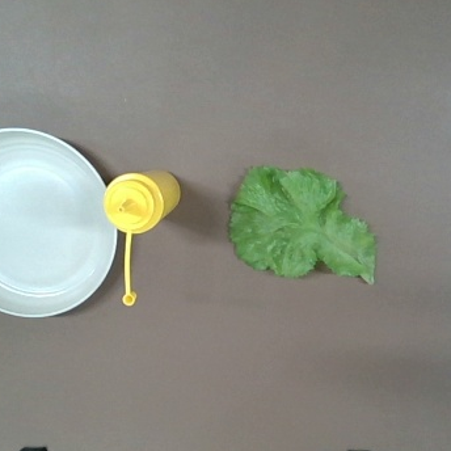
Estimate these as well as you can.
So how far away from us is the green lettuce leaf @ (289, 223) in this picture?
52.5 centimetres.
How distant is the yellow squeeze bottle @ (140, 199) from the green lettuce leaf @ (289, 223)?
18.8 centimetres.
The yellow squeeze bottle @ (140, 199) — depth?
38.7 centimetres.
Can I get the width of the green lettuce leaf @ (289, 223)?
14.3 centimetres.
